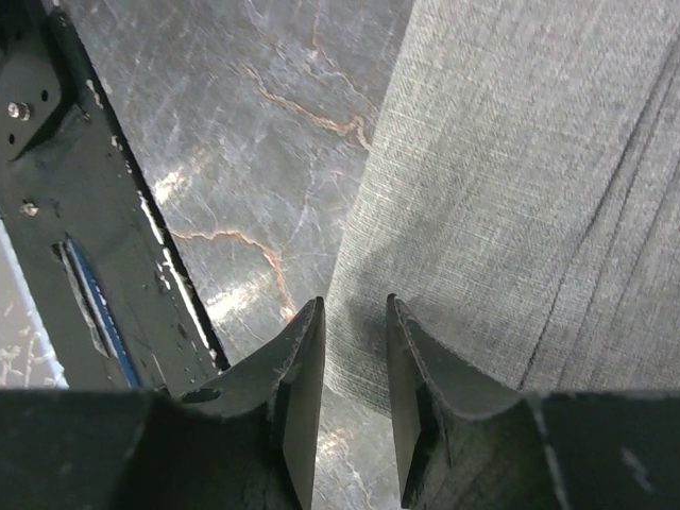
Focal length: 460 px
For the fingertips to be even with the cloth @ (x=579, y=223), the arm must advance 1.4 centimetres.
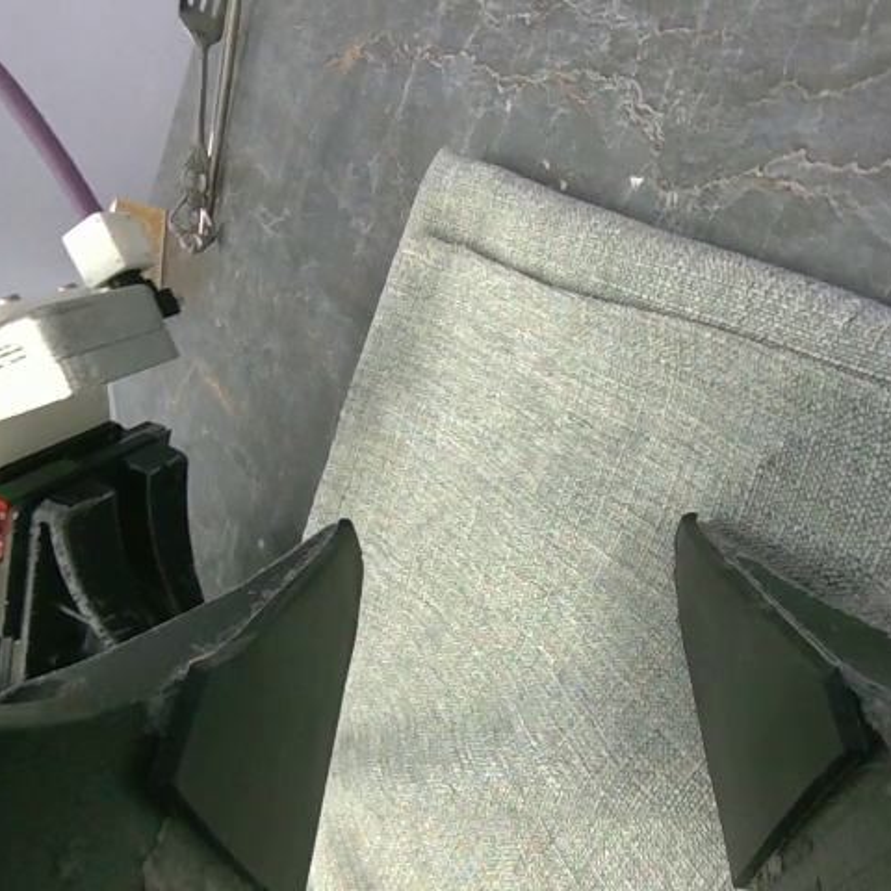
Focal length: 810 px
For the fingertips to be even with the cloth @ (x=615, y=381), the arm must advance 4.1 centimetres.
